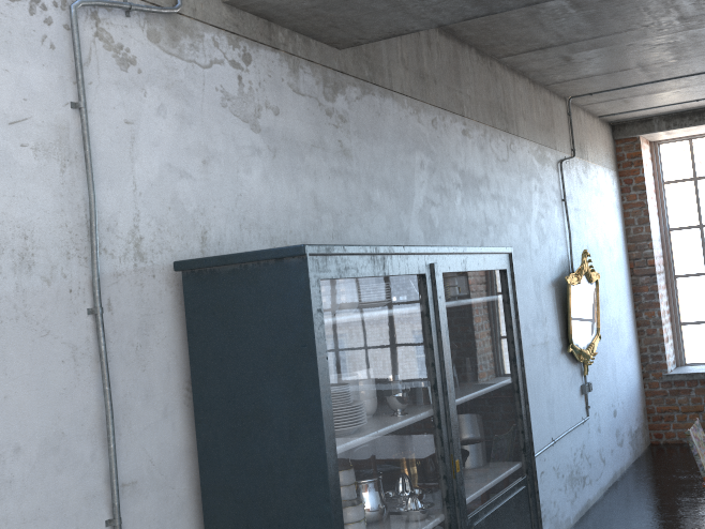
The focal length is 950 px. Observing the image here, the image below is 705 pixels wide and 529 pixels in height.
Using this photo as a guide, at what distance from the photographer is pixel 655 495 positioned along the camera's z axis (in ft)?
28.9

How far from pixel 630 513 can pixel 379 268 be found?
17.7 feet

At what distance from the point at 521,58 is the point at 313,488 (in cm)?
521

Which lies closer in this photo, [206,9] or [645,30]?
[206,9]

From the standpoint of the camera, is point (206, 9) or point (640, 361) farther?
point (640, 361)

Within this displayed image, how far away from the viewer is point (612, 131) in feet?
37.6

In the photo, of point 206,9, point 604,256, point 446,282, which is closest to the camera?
point 206,9

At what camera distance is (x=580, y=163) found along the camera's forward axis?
9767mm

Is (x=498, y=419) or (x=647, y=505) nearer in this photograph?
(x=498, y=419)

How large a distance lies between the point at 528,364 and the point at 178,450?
4406 mm

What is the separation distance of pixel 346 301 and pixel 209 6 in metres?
1.42

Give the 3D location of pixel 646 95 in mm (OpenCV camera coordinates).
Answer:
(3081, -1768, 9848)

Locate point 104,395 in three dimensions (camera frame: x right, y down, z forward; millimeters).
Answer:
(-821, 434, 3178)

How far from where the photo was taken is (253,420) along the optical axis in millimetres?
3419

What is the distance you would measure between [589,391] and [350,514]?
5881 millimetres

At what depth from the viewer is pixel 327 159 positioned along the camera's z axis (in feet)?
15.8

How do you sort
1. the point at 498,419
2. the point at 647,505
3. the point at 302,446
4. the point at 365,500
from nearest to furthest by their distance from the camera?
the point at 302,446 < the point at 365,500 < the point at 498,419 < the point at 647,505

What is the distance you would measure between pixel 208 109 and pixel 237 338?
104 centimetres

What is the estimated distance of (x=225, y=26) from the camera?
4.11m

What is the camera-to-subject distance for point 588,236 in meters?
9.74

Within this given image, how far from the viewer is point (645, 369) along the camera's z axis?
11422 millimetres

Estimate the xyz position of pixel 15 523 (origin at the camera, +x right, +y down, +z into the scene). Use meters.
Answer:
(-0.99, 0.76, 2.84)

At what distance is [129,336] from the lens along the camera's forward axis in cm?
336
